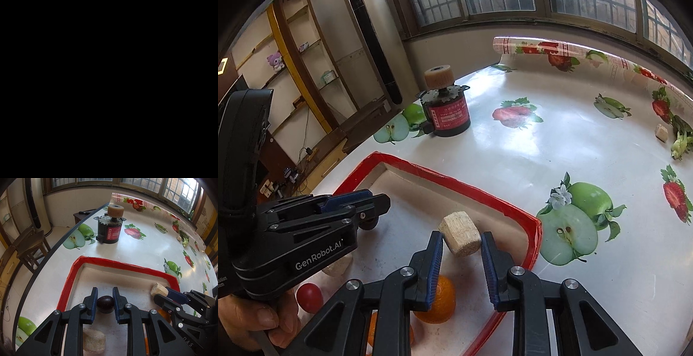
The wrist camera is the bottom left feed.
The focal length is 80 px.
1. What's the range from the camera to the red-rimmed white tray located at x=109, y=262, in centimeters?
It's roughly 13.6 cm from the lens.
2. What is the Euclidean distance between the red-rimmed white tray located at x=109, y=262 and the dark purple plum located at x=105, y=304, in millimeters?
My estimate is 66 mm.
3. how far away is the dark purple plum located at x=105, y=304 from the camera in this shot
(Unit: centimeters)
Around 9.8 cm.
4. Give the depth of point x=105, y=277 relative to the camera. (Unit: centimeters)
Looks like 15.1 cm.
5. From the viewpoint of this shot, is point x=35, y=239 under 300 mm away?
Nope
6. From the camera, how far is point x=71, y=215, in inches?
Estimated at 48.9 in.
